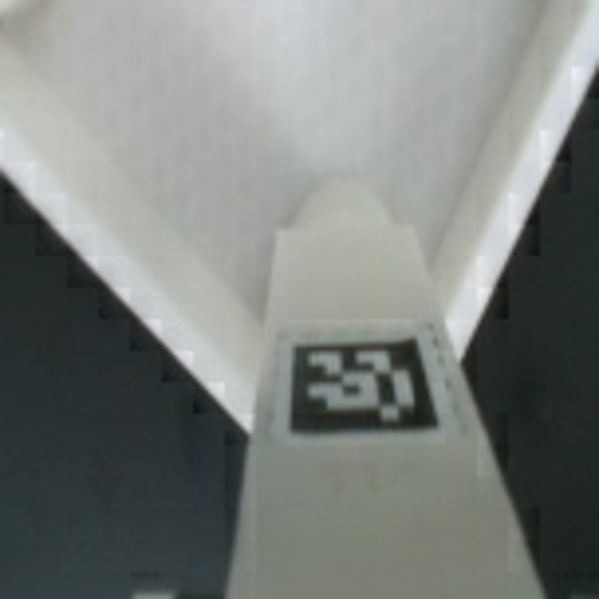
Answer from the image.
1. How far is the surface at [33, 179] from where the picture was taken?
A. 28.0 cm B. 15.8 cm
B
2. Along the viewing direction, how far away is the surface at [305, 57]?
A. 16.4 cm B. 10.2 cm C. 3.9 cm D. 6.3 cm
A
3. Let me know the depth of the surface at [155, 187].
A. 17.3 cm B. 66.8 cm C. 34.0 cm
A
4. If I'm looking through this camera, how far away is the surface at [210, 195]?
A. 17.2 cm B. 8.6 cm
A
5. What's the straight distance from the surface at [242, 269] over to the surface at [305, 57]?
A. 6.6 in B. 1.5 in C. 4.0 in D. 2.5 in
B
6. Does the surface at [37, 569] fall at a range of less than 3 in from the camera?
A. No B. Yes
A
